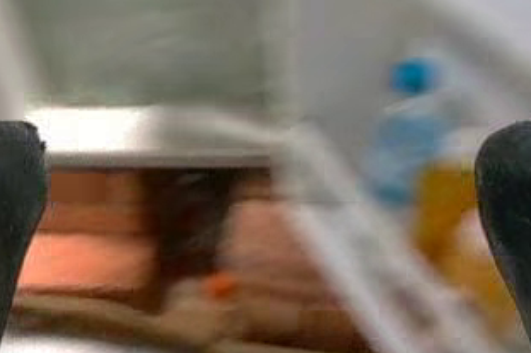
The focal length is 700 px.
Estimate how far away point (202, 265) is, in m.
0.979
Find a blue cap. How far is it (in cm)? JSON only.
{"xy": [414, 75], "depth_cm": 49.6}
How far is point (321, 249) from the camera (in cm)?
66.5
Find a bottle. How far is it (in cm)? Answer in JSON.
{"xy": [410, 132], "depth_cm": 51.0}
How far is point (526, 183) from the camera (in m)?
0.089
